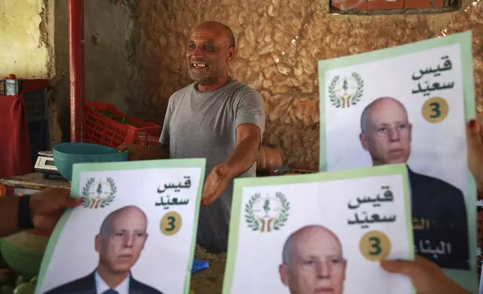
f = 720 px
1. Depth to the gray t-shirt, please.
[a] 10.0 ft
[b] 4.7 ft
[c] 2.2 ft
[a]
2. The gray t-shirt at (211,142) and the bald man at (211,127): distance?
0.2 ft
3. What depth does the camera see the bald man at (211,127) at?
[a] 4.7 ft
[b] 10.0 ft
[b]
